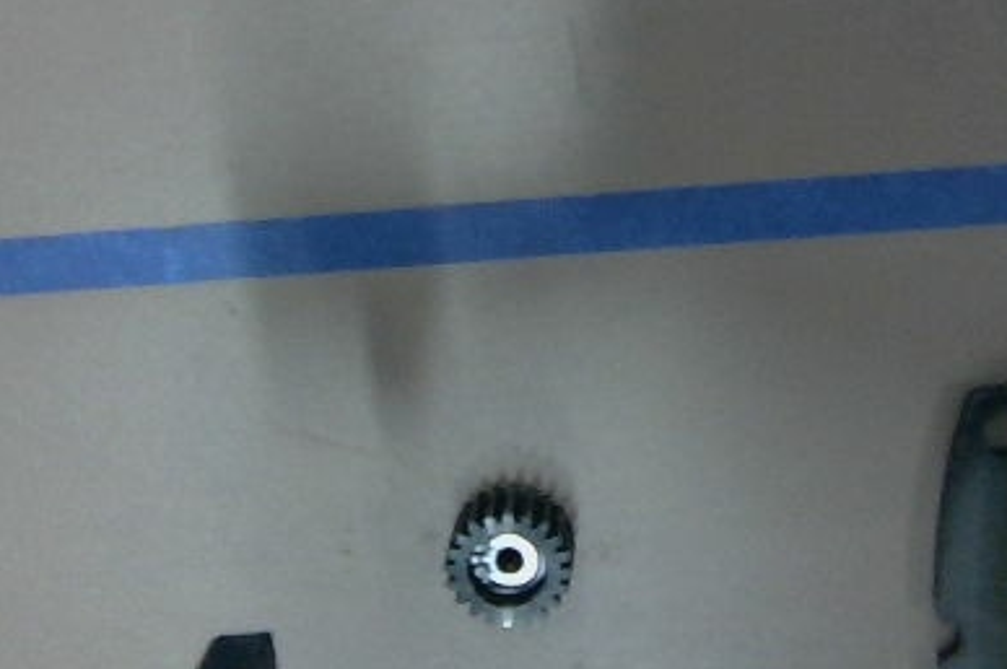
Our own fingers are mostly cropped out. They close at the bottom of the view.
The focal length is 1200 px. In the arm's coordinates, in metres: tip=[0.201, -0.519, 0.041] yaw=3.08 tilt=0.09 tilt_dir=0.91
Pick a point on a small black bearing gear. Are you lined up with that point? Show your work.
Small black bearing gear: pixel (512, 548)
Spot straight below the gripper: (631, 502)
Offset right in the picture ≈ -0.020 m
Offset up in the picture ≈ -0.006 m
Picture right, in the arm's axes = (cos(yaw), sin(yaw)) = (cos(3.08), sin(3.08)) = (-0.998, 0.062)
Picture up, in the arm's axes = (-sin(yaw), cos(yaw)) = (-0.062, -0.998)
Move = offset right × picture right + offset up × picture up = -0.020 × (-0.998, 0.062) + (-0.006) × (-0.062, -0.998) = (0.020, 0.005) m
Goal = tip + move = (0.201, -0.519) + (0.020, 0.005) = (0.221, -0.514) m
Length of the move = √(0.020² + 0.005²) = 0.021 m
Lined up (within 0.02 m)? 0.021 ≥ 0.02, so no
